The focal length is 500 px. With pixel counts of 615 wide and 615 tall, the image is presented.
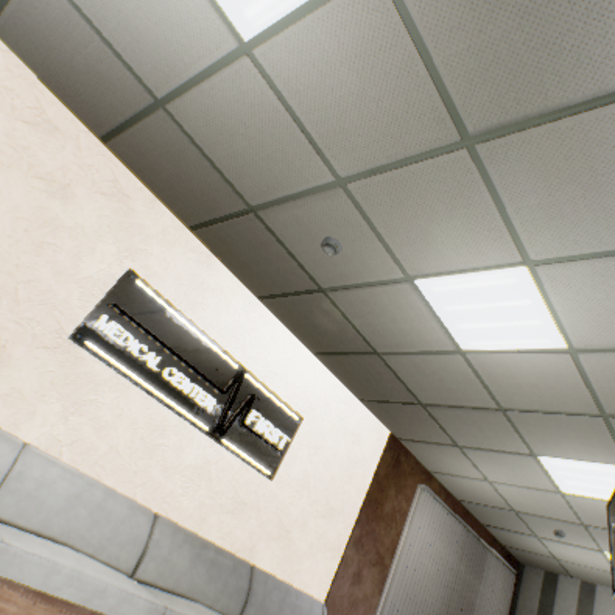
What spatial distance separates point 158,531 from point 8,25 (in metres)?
3.96

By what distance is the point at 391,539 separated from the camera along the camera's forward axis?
6.69m

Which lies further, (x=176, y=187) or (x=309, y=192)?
(x=176, y=187)

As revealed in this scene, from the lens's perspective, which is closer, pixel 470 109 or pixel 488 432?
pixel 470 109

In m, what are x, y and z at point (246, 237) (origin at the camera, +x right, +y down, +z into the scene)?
(-0.51, -0.63, 4.58)

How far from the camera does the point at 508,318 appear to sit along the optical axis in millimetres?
3774

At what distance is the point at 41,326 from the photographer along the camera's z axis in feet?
13.4

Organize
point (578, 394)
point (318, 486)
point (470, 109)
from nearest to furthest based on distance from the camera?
point (470, 109)
point (578, 394)
point (318, 486)

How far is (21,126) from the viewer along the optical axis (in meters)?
4.08

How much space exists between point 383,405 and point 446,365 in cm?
162

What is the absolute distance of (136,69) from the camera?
11.7 feet

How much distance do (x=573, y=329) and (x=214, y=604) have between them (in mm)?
3837

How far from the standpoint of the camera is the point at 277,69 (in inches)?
118

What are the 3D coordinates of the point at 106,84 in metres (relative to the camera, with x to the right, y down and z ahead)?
(-1.41, -1.61, 3.84)

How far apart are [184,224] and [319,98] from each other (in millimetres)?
2284

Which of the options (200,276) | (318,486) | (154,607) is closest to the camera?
(154,607)

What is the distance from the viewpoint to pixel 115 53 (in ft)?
11.7

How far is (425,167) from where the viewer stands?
303 centimetres

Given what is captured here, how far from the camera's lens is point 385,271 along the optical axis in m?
4.04

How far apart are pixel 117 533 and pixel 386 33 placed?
12.9ft

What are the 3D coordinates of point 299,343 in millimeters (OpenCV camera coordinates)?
(-50, 409, 5808)

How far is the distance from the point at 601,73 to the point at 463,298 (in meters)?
1.98
